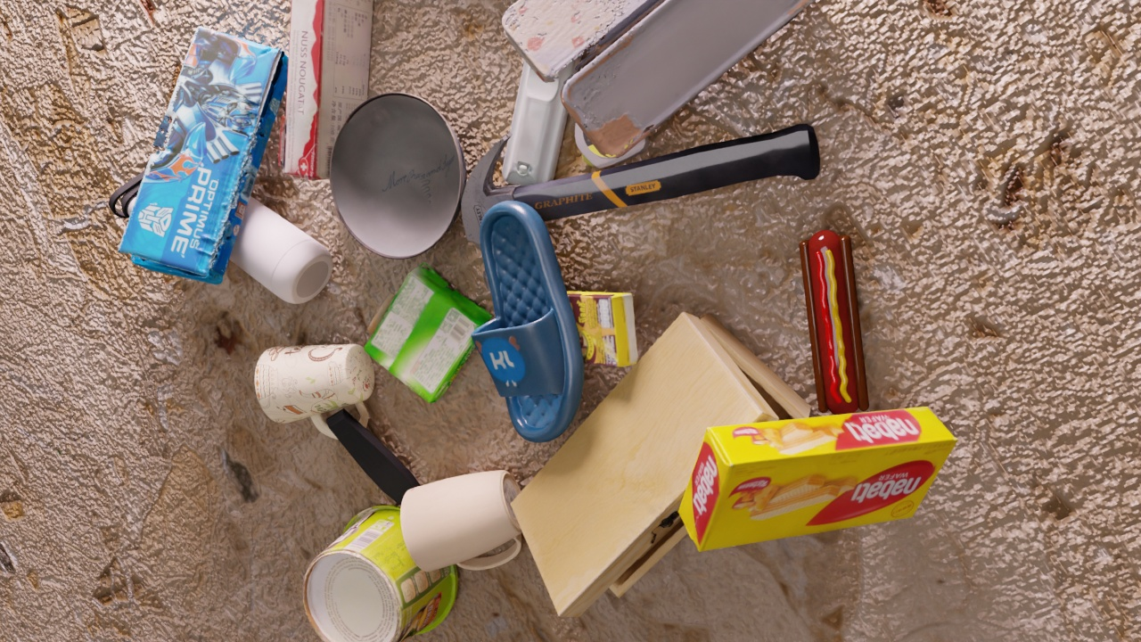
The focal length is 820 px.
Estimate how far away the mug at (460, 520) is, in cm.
80.9
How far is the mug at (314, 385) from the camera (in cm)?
85.6
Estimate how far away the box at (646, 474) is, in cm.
71.0
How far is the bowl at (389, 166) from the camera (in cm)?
77.8
